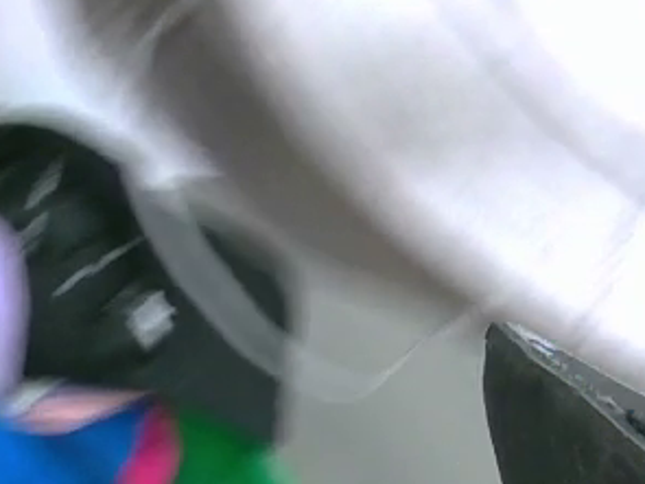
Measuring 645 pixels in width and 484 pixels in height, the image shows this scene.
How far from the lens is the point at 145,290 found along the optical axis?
1.930 feet

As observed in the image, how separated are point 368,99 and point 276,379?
43.4cm

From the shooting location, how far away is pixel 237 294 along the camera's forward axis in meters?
0.614

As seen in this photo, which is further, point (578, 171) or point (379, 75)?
point (578, 171)

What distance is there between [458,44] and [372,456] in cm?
53.1

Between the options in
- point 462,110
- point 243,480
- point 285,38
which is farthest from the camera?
point 243,480

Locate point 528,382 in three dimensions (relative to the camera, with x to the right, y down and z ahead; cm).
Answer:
(3.0, 2.0, 12.8)

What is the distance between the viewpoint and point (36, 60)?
671 mm

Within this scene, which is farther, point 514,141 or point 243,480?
point 243,480

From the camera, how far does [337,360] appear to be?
0.772 m

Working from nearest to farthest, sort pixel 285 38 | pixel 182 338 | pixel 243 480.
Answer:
pixel 285 38, pixel 243 480, pixel 182 338

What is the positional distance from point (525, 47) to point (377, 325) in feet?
2.085

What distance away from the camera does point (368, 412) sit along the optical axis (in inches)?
29.06

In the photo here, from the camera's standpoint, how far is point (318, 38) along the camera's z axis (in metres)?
0.196

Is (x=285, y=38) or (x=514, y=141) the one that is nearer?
(x=285, y=38)

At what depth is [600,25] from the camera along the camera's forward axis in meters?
0.233

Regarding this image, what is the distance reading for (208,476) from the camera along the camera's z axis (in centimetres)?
56.8

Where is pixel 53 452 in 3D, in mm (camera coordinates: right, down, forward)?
(-152, 119, 469)

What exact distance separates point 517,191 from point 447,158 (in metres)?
0.022

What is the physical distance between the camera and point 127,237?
58.6cm

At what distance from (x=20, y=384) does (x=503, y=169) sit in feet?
1.130

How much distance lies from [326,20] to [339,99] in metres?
0.018

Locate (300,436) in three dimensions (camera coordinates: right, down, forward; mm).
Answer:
(-18, 153, 677)
